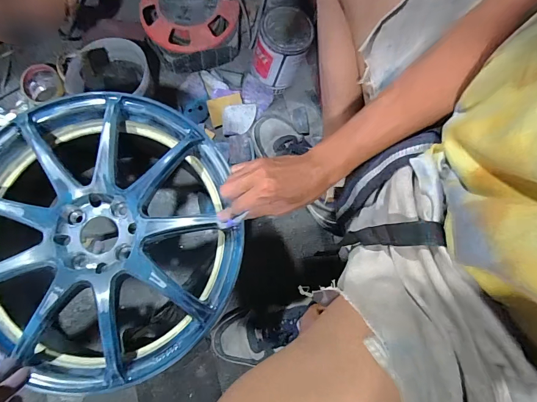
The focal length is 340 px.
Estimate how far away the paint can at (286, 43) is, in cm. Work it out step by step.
Edge pixels: (298, 8), (261, 82)
True span ≈ 17.4 cm
Span in the image = √((298 - 261)² + (82 - 8)²) = 83 px
Distance = focal length · true span / span in the image = 340 · 17.4 / 83 = 71.3 cm
